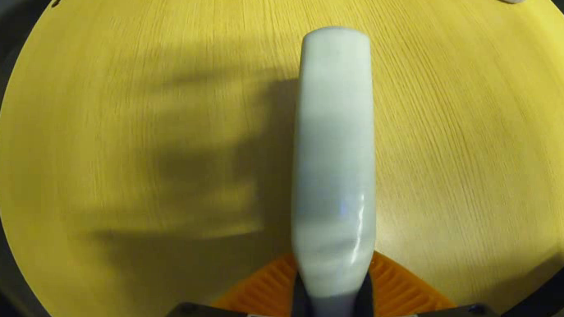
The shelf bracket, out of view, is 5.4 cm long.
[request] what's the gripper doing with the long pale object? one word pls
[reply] Holding
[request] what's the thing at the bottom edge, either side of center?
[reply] It's a pair of orange ribbed gripper fingers.
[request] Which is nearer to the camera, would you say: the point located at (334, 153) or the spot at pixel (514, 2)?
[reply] The point located at (334, 153).
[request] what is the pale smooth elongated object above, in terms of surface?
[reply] a yellowish wood-grain tabletop
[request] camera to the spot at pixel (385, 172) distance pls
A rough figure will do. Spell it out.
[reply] Seven inches.
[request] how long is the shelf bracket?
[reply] The shelf bracket is 5.4 cm long.
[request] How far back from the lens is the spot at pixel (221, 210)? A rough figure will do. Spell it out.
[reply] Seven inches.
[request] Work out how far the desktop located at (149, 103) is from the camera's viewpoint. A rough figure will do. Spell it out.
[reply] Eight inches.
